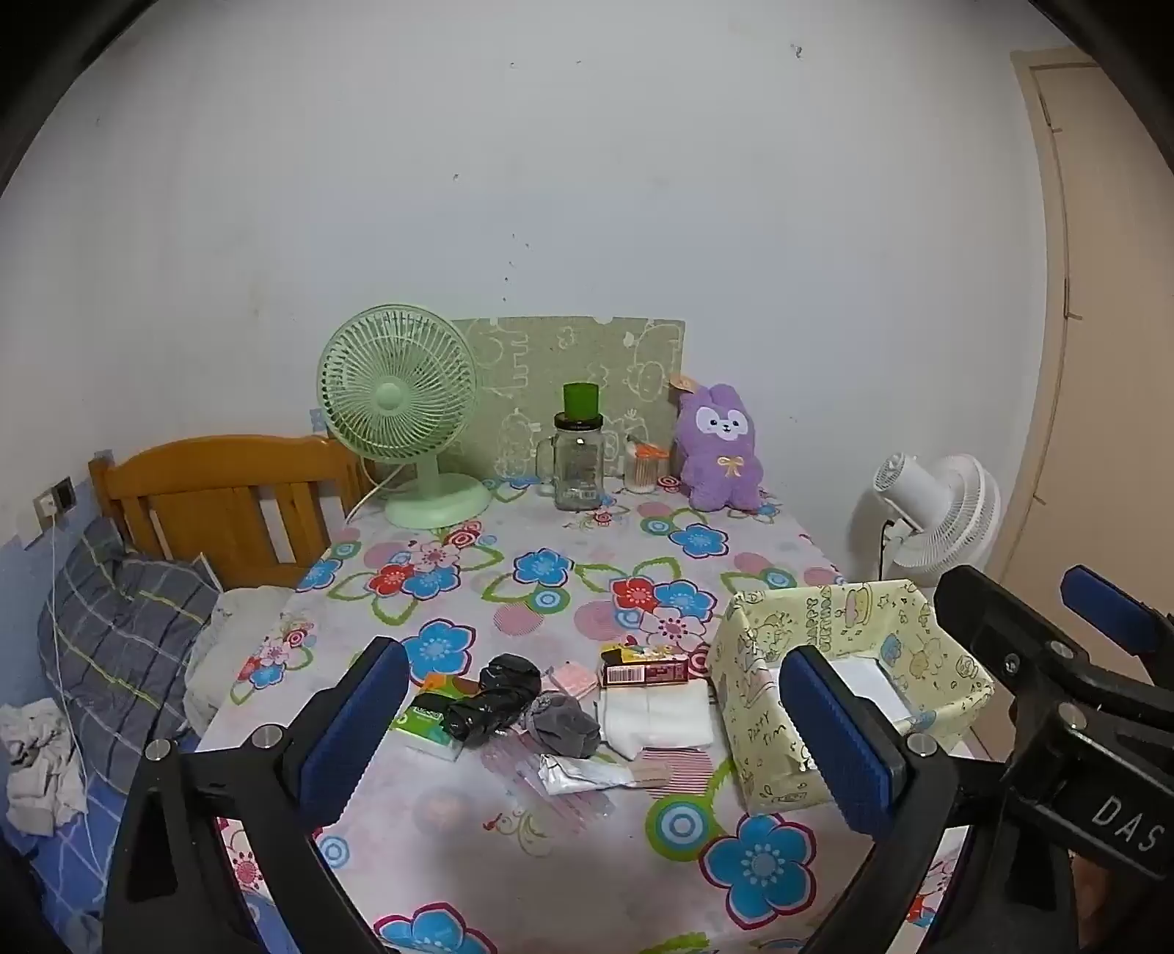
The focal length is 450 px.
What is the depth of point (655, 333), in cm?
71.3
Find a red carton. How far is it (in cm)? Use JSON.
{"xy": [646, 670], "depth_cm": 35.3}
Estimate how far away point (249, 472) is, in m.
0.709
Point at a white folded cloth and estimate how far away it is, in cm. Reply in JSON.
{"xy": [657, 716], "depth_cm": 32.0}
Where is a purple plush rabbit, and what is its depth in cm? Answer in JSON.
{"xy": [716, 452], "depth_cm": 68.0}
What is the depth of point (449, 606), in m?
0.478
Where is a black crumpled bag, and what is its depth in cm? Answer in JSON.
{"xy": [496, 694], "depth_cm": 31.8}
